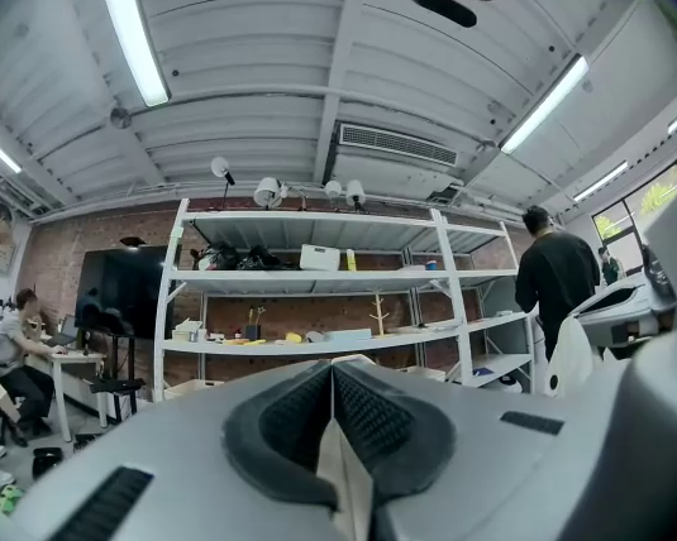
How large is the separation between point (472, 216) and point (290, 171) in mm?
2693

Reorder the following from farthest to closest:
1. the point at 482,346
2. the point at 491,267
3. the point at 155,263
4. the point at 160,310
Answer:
the point at 491,267, the point at 482,346, the point at 155,263, the point at 160,310

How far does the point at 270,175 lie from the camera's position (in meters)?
2.05

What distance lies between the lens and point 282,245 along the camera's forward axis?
1.68 m

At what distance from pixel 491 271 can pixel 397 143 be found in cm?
140.8

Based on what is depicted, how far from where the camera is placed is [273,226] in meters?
1.35

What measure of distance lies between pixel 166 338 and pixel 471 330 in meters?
2.05

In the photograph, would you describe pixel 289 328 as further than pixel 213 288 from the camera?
Yes

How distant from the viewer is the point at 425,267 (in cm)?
140.4

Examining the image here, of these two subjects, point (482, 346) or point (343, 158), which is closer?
point (343, 158)

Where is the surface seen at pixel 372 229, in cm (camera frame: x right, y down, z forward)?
(27.6, -33.0, 150.6)

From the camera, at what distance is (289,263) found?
46.40 inches

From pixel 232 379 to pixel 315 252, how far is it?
51.21 inches

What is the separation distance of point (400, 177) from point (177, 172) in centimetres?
256.3

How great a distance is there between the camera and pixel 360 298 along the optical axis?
1805mm

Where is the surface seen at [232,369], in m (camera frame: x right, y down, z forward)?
(-0.892, 0.850, 1.381)

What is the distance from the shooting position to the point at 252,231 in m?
1.38

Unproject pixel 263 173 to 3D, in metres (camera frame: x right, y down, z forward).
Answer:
(-0.869, -1.144, 2.008)

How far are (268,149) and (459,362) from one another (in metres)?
2.53

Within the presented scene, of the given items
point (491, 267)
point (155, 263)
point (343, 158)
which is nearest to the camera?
point (155, 263)

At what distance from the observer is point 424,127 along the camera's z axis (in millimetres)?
1558

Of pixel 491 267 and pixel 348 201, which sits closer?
pixel 348 201

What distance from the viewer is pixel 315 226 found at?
1379 mm
